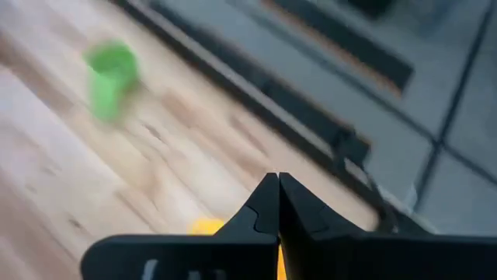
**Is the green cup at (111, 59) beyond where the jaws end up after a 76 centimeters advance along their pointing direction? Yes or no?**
no

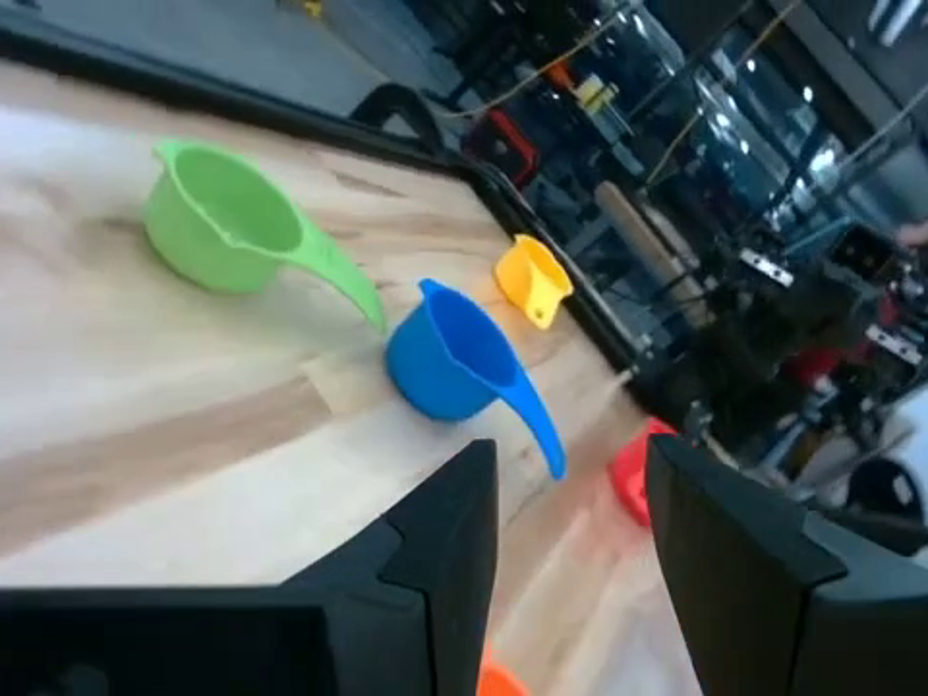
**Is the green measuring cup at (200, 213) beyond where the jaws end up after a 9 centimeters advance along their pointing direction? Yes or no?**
yes

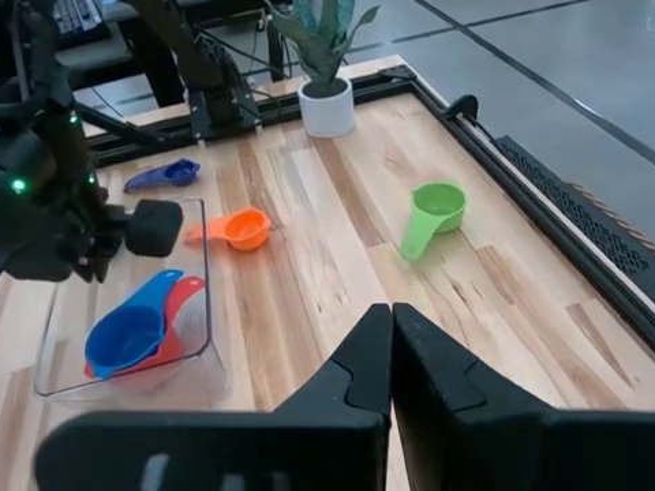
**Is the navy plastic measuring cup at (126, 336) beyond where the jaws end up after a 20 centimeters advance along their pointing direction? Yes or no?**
yes

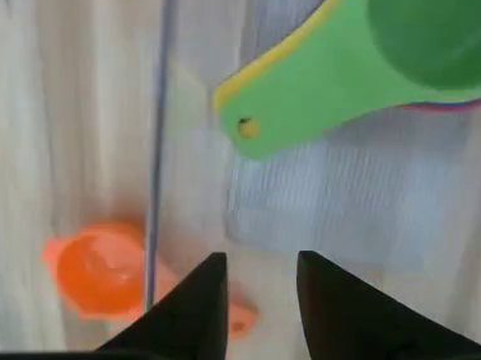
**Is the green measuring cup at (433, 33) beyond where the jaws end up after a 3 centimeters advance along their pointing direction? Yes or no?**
yes

